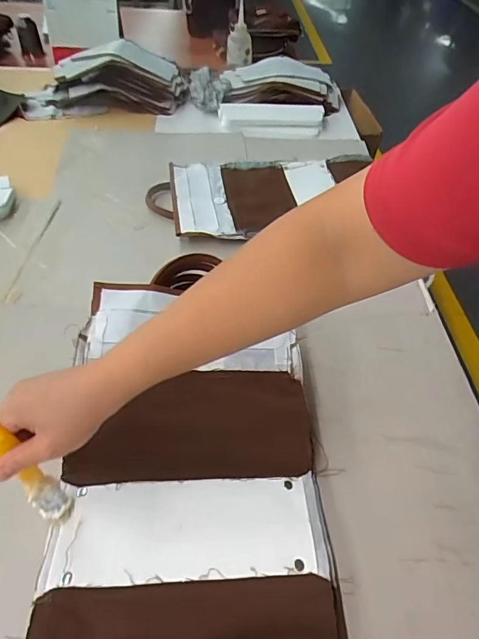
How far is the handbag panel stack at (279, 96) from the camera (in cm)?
103.7
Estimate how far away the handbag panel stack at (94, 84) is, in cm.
99.2
